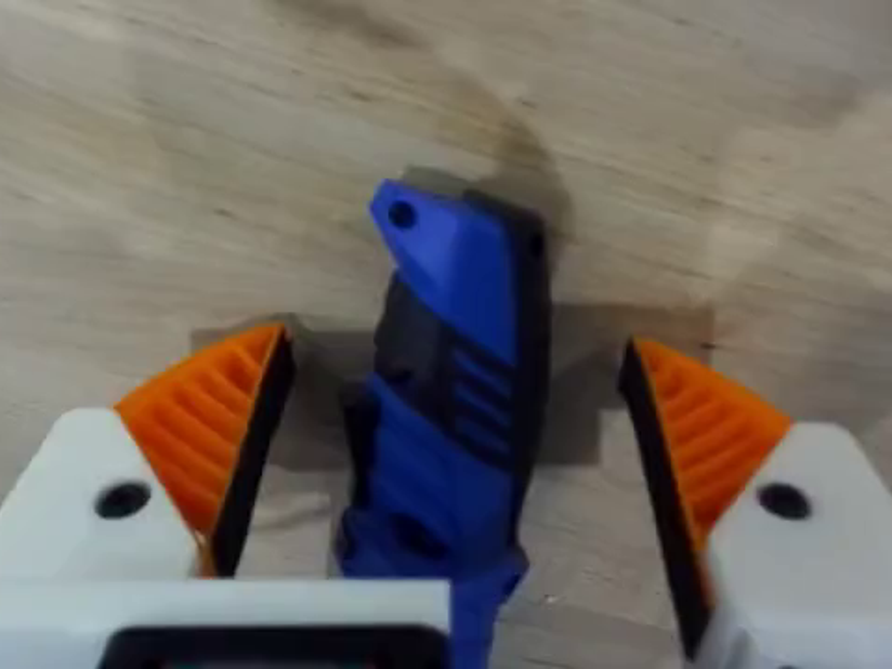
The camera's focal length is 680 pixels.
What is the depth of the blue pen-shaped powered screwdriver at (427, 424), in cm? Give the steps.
Physical size ~ 5.0 cm
Edge pixels: (355, 417), (540, 436)
Apparent size = sqrt((540 - 355)**2 + (436 - 417)**2) = 186 px
Depth = focal length * physical size / apparent size = 680 * 5.0 / 186 = 18.3 cm
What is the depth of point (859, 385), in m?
0.213
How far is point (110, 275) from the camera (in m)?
0.199
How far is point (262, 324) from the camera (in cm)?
20.3
